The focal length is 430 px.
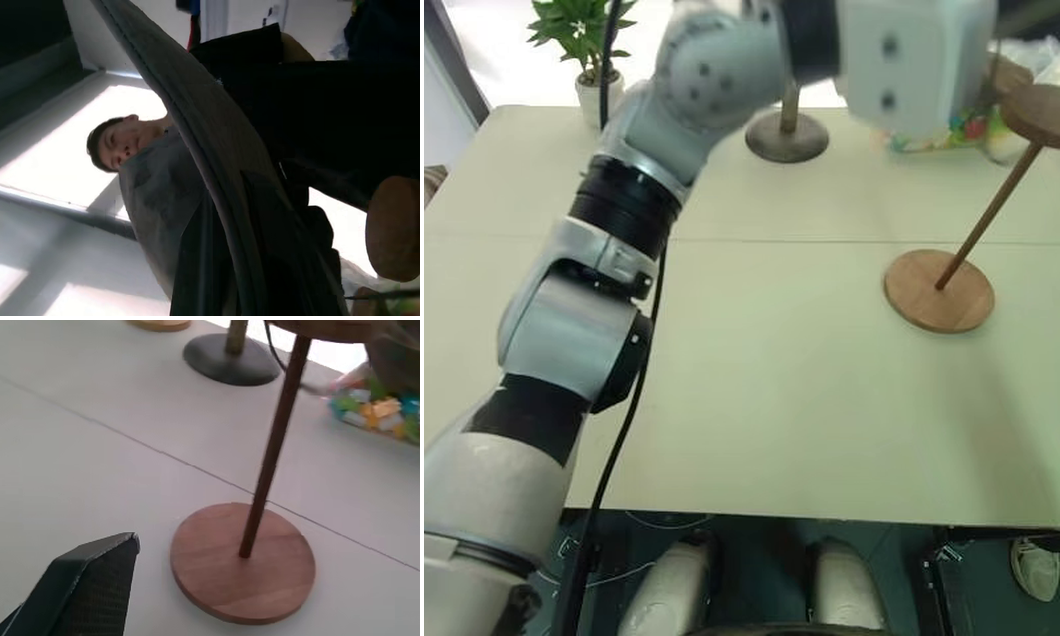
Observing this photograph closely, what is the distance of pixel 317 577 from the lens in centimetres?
31.9

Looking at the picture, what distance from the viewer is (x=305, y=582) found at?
0.300 m

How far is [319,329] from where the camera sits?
0.613 ft

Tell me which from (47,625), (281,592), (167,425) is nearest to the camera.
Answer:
(47,625)

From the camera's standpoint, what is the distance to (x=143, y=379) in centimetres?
51.9

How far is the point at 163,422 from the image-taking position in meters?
0.456

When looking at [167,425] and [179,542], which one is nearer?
[179,542]

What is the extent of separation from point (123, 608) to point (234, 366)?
0.516m

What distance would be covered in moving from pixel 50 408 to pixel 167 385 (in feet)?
0.451

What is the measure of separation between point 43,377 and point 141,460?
0.575 ft

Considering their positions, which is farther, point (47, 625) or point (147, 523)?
point (147, 523)

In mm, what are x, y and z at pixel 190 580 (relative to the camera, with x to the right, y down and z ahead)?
(-13, 69, 285)

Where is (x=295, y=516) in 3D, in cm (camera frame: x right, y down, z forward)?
(7.4, 3.3, 36.9)

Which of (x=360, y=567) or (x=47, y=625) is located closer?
(x=47, y=625)

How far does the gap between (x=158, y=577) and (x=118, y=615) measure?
215 millimetres

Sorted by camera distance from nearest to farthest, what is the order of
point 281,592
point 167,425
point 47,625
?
point 47,625, point 281,592, point 167,425

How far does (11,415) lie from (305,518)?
29.4 centimetres

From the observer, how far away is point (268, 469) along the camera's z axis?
0.256 meters

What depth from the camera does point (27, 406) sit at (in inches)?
17.29

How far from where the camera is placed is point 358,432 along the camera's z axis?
50.9 centimetres

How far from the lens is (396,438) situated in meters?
0.513

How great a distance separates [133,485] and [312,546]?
0.518 ft

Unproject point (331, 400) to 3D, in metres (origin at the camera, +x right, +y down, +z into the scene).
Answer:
(0.149, -0.094, 0.530)
